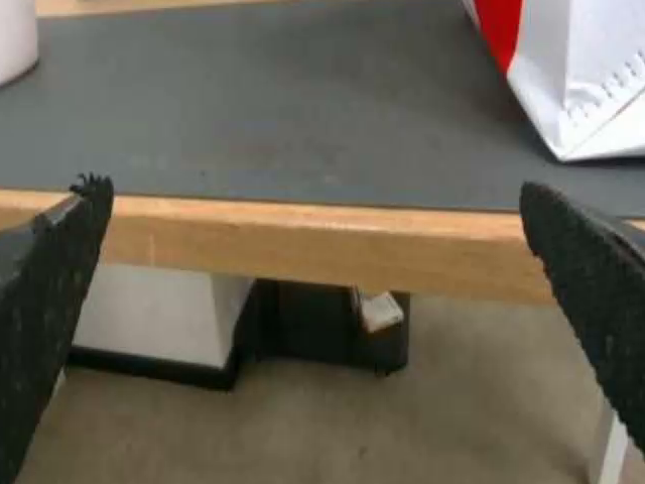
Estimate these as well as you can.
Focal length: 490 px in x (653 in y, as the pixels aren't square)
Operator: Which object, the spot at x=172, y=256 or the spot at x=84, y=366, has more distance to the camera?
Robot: the spot at x=84, y=366
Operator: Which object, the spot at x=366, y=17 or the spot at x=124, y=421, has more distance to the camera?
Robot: the spot at x=124, y=421
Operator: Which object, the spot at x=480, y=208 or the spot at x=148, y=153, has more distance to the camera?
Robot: the spot at x=148, y=153
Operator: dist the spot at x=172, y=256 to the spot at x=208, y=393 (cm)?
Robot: approximately 105.3 cm
